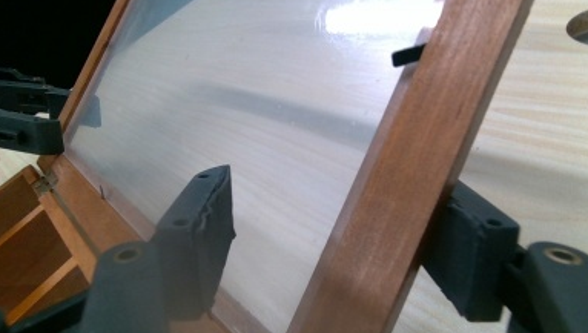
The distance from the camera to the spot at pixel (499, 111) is 18.7 cm.
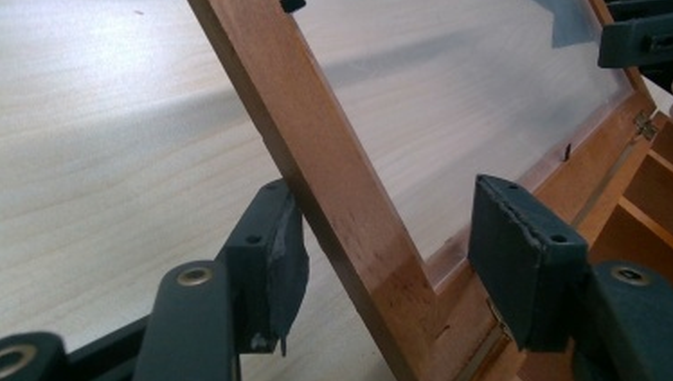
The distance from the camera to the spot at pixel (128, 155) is 16.1 cm.
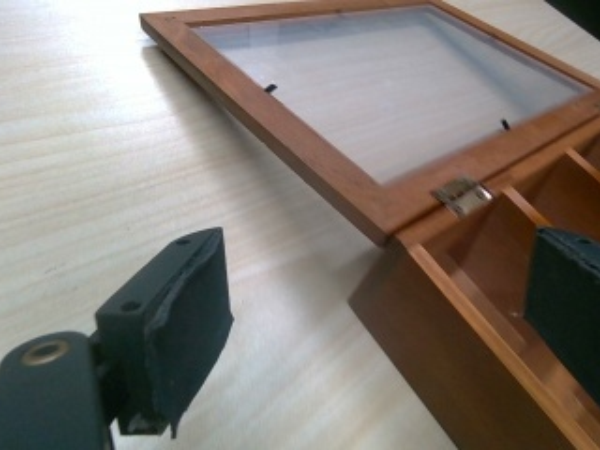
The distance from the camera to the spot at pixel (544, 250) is 7.6 cm.
